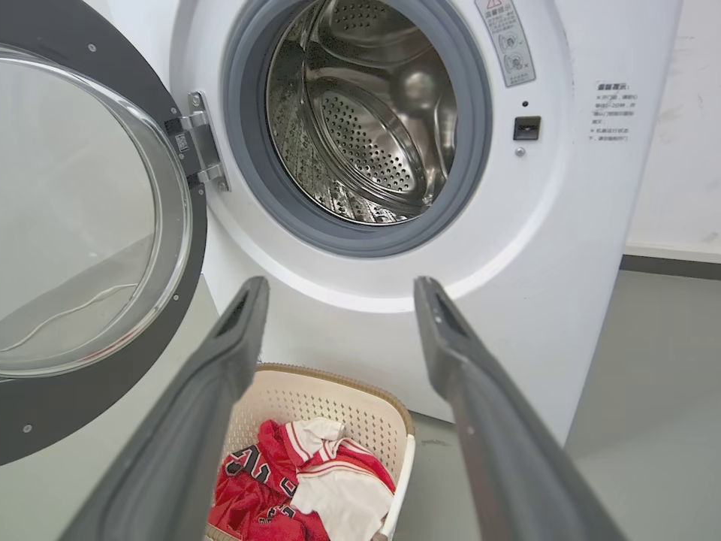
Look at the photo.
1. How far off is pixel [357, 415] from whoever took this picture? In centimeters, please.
57.2 centimeters
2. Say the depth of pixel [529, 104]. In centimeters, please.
35.2 centimeters
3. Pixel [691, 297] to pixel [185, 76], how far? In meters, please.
1.095 meters
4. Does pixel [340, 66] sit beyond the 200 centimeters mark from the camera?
No
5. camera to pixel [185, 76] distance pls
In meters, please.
0.480 meters
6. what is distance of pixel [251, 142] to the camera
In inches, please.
20.4 inches
